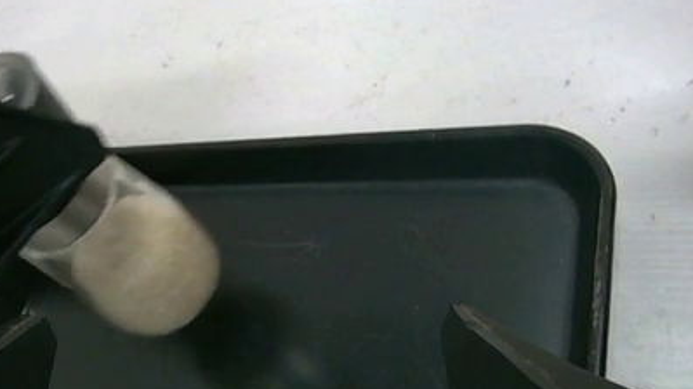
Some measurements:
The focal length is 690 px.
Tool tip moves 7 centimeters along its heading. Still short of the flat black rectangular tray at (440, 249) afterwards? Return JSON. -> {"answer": true}
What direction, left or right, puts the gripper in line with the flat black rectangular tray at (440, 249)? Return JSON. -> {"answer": "right"}
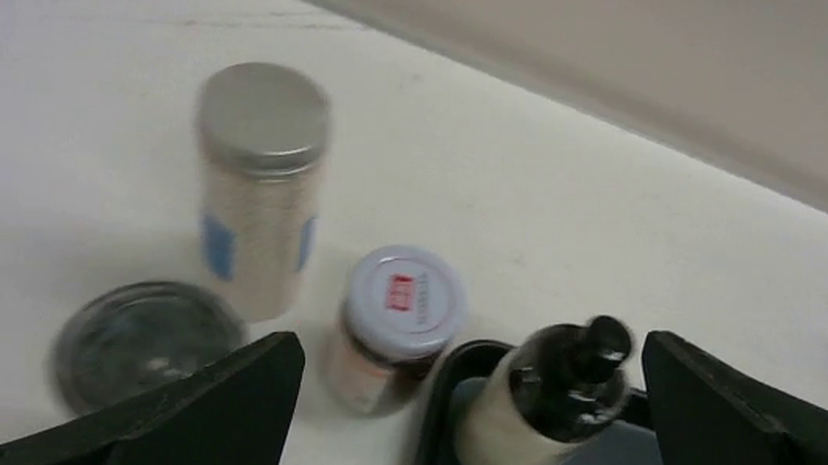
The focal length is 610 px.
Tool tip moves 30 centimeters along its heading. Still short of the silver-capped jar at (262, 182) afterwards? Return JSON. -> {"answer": false}
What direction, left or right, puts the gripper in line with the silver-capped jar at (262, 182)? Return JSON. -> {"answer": "left"}
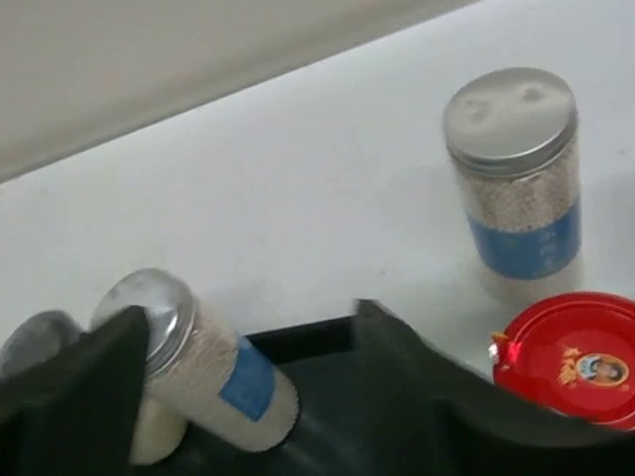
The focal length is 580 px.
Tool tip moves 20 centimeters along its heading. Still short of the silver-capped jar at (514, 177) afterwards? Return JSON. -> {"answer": false}
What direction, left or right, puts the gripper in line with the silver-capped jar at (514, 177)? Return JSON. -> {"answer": "right"}
